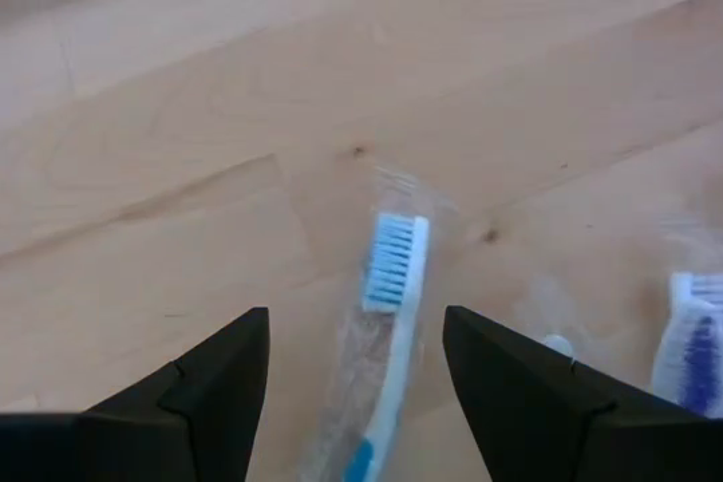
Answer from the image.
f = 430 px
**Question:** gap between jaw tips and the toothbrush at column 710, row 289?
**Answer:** 10.0 cm.

